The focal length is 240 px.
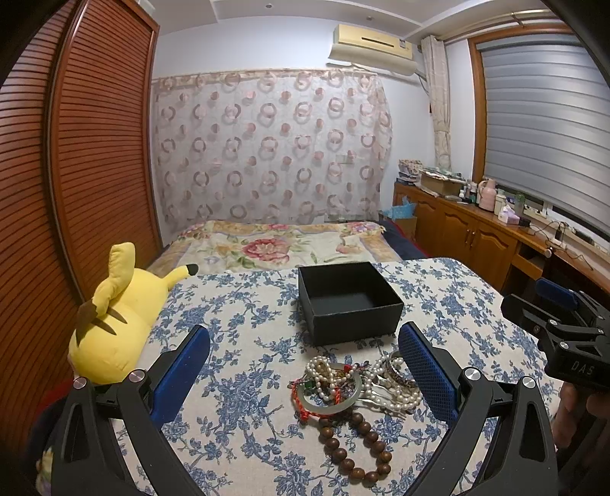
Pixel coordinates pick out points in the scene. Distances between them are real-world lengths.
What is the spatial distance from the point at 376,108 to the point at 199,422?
2483 millimetres

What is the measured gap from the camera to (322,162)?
2.067m

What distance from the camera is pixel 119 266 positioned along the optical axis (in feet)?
1.530

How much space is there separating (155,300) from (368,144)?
7.055 feet

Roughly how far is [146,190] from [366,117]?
1.952m

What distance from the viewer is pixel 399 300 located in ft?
0.992

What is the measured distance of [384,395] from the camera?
0.226m

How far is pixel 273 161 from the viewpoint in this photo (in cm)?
199.7

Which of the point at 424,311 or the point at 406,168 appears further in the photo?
the point at 406,168

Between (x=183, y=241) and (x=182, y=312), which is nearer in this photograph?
(x=182, y=312)

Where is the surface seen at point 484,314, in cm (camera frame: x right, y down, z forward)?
(33.7, 10.3, 33.6)

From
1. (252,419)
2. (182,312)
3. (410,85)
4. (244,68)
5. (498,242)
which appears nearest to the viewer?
(252,419)

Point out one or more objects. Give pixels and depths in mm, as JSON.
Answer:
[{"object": "bed", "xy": [283, 243], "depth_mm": 1309}, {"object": "black box", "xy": [349, 300], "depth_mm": 395}, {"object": "floral-clothed desk", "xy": [237, 306], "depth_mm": 377}]

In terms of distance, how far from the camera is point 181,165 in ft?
6.036

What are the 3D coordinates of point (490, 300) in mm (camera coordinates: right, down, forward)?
(389, 85, 371)

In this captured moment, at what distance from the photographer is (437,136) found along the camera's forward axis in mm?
1766

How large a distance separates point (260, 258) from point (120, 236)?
70.2 cm

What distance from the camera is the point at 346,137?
1975 mm
